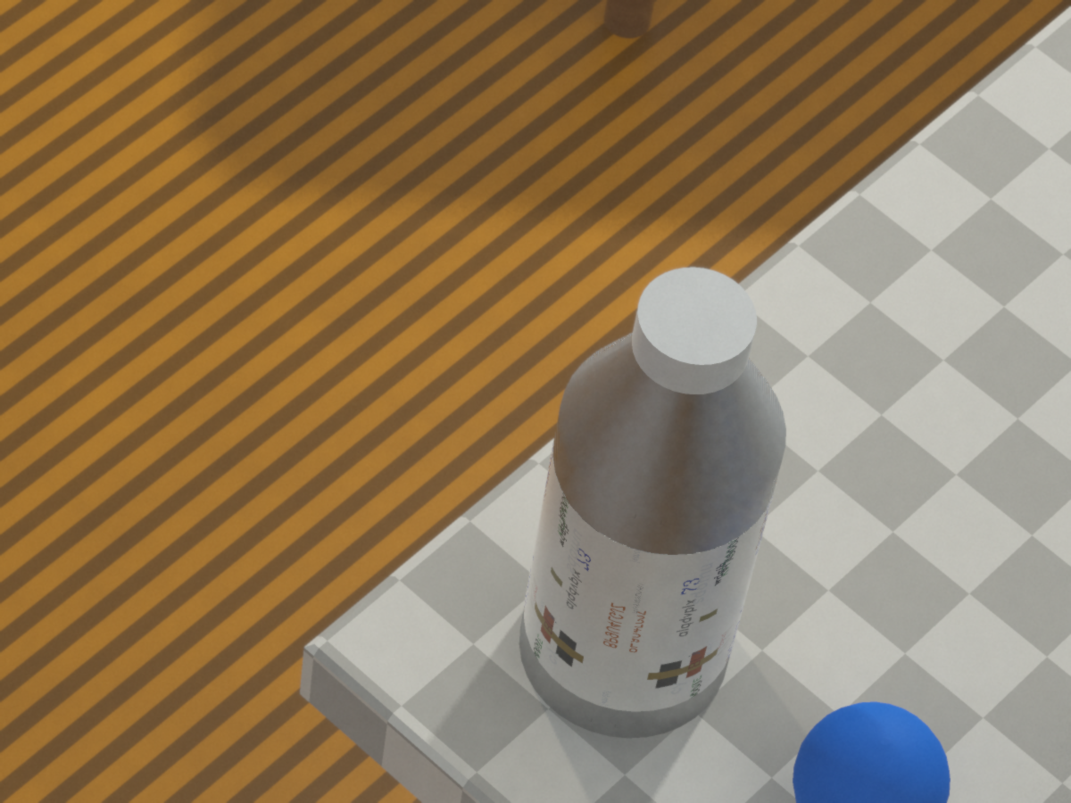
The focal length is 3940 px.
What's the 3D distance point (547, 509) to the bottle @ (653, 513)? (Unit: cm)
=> Approx. 4.9 centimetres.
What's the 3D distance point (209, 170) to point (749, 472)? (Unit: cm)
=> Approx. 126.0 centimetres.
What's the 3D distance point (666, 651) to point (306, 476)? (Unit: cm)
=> Approx. 107.7 centimetres.
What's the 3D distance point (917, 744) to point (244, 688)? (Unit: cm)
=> Approx. 102.3 centimetres.
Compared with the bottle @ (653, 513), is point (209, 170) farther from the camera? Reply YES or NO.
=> YES.
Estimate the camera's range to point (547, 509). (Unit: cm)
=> Approx. 104.7 centimetres.
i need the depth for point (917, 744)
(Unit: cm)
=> Approx. 106.0 centimetres.
